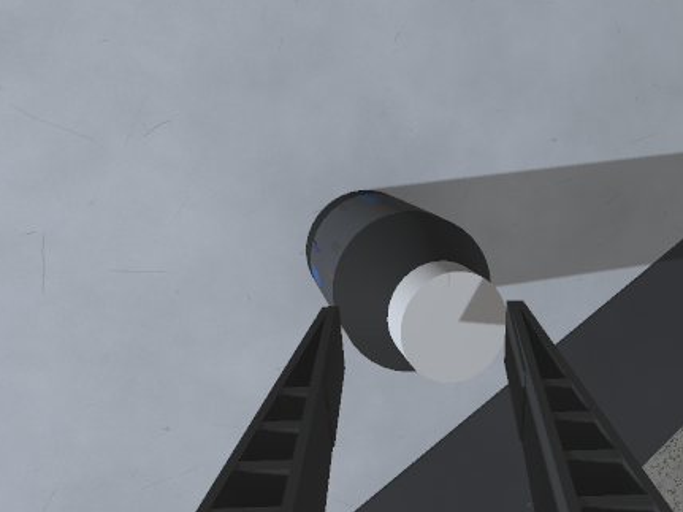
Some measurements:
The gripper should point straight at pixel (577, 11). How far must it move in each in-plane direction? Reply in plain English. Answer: 74 mm right and 37 mm up, roughly.
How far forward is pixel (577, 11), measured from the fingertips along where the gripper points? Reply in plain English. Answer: It's 183 mm.
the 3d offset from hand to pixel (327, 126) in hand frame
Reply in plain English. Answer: Move the gripper 37 mm left, 0 mm up and 135 mm forward.
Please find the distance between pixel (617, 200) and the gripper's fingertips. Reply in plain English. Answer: Something like 193 mm.
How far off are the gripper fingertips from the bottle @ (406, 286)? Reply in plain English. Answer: The fingertips are 32 mm from the bottle @ (406, 286).
